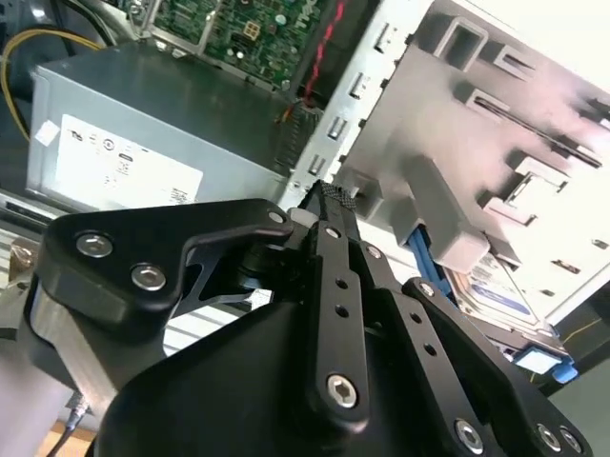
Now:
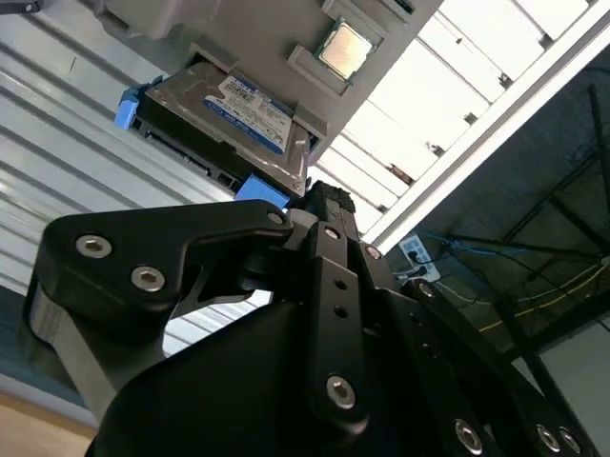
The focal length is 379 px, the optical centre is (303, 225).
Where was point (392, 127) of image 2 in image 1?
[561, 234]
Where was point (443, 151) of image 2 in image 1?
[606, 244]
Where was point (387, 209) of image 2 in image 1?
[553, 293]
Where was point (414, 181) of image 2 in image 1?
[579, 270]
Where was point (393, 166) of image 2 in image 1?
[559, 260]
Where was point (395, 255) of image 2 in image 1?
hidden
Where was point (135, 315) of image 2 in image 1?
on the gripper
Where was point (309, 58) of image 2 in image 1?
[500, 203]
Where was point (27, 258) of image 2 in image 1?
hidden
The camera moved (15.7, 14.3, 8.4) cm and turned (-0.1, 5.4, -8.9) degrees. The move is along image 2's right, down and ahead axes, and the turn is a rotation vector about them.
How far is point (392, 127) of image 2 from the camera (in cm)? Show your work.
Match in image 1: (561, 234)
Lens distortion: small
With the camera's turn undone = (561, 234) rotated by (0.1, -5.4, 8.9) degrees = (508, 268)
Shift in y = 268 − 127 = 141 px
Pixels from centre = 268 − 225 = 43 px
Depth = (focal length × move down − pixels from centre × move ahead) ÷ shift = (379 × 14.3 − 43 × 8.4) ÷ 141 = (5419.7 − 361.2) ÷ 141 = 5058.5 ÷ 141 = 35.9 cm
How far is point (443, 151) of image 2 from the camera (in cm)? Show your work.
Match in image 1: (606, 244)
Lens distortion: small
With the camera's turn undone = (606, 244) rotated by (0.1, -5.4, 8.9) degrees = (546, 283)
Shift in y = 283 − 151 = 132 px
Pixels from centre = 283 − 225 = 58 px
Depth = (focal length × move down − pixels from centre × move ahead) ÷ shift = (379 × 14.3 − 58 × 8.4) ÷ 132 = (5419.7 − 487.2) ÷ 132 = 4932.5 ÷ 132 = 37.4 cm
